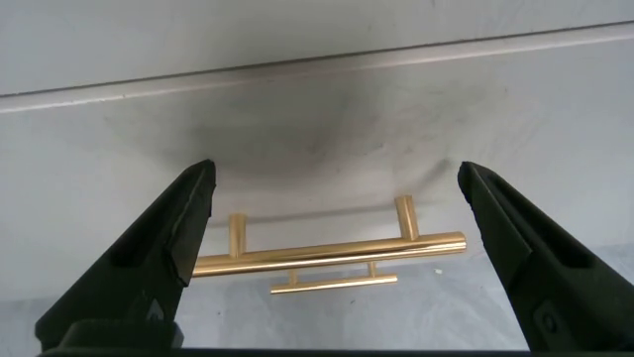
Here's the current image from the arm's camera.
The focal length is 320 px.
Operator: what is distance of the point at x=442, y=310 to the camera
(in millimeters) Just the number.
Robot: 578
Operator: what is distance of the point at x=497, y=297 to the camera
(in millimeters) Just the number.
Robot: 575
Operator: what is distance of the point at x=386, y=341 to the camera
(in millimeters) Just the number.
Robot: 567
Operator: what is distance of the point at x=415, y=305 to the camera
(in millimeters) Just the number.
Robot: 587
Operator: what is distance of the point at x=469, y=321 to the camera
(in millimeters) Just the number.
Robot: 566
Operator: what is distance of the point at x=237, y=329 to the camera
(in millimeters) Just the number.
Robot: 612
